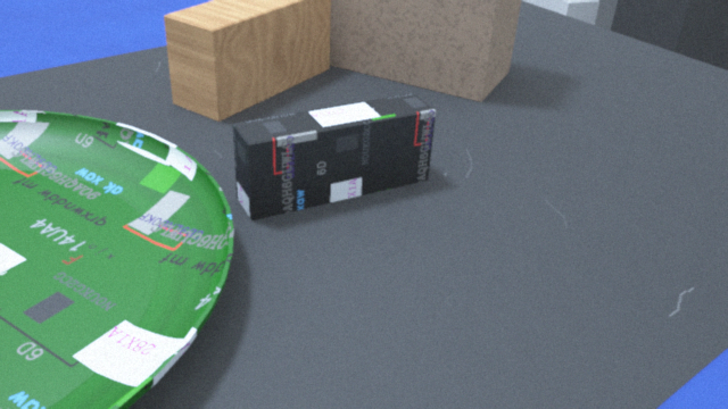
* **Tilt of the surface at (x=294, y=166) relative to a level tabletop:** 90 deg
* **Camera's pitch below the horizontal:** 33 deg
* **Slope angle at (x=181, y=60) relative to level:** 90 deg
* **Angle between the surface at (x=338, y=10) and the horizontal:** 90 deg
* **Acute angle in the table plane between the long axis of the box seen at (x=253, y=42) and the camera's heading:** 33 deg
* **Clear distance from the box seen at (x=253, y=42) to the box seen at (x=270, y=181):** 84mm
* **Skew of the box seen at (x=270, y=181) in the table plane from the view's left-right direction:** 27 deg
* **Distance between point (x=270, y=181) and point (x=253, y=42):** 129mm
